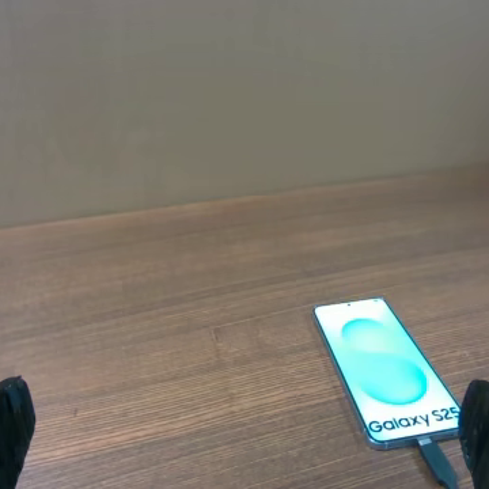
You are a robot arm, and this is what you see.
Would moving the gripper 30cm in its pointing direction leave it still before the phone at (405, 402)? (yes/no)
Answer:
No.
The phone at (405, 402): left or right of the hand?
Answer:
right
